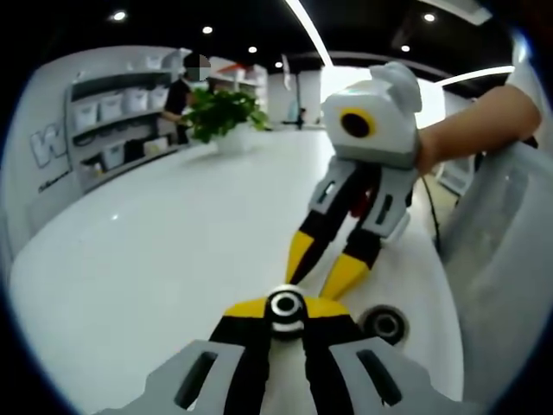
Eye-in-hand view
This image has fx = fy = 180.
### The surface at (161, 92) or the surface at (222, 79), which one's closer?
The surface at (161, 92)

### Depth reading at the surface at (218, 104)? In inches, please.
22.4 inches

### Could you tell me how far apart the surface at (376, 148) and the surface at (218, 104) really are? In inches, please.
25.5 inches

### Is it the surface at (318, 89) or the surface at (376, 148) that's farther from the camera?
The surface at (318, 89)

